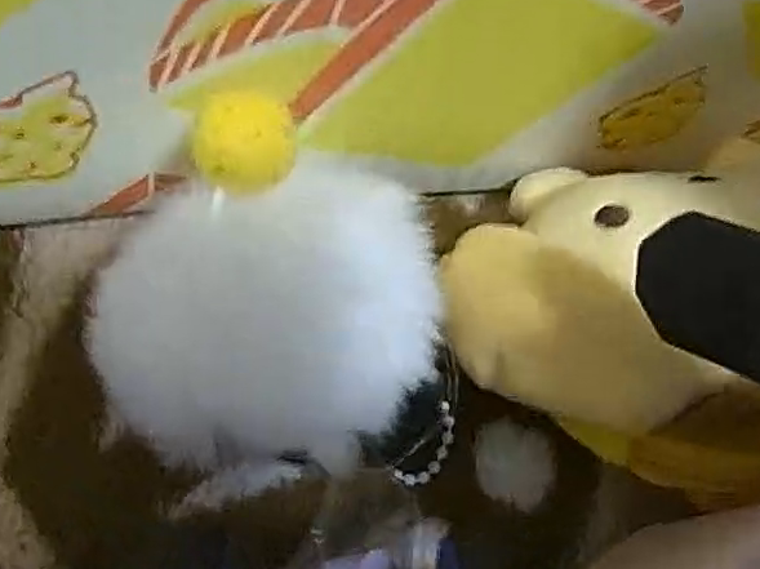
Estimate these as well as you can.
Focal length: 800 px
Q: If the photo is rotated 180 degrees, on which side of the white pom-pom toy does the yellow bear plush appear, left or right?
A: left
Q: When the yellow bear plush is pulled away from the white pom-pom toy, which side of the yellow bear plush goes last, right or left?
A: left
